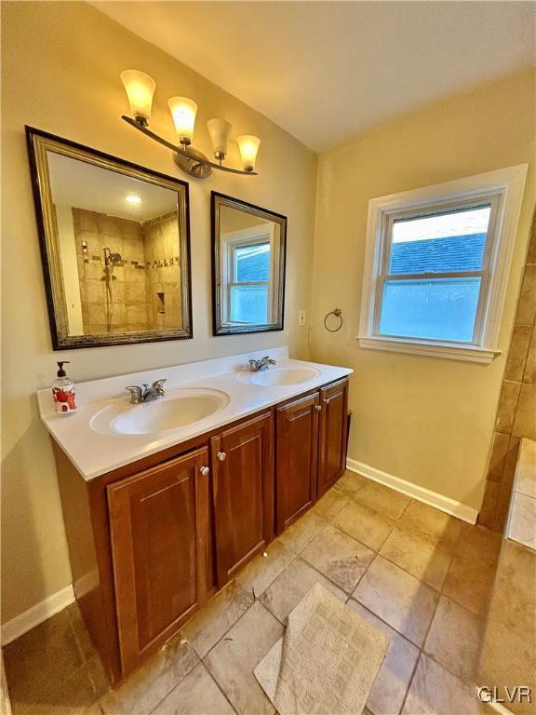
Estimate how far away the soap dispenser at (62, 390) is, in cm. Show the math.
Edges: (59, 360), (67, 414)
Actual span ≈ 21.6 cm
Span in pixels = √((67 - 59)² + (414 - 360)²) = 55 px
Focal length ≈ 280 px
Depth = focal length × actual span / span in pixels = 280 × 21.6 / 55 = 110.0 cm
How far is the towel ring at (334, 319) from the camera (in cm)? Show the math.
Edges: (335, 308), (335, 333)
Actual span ≈ 20.1 cm
Span in pixels = 333 - 308 = 25 px
Depth = focal length × actual span / span in pixels = 280 × 20.1 / 25 = 225.1 cm
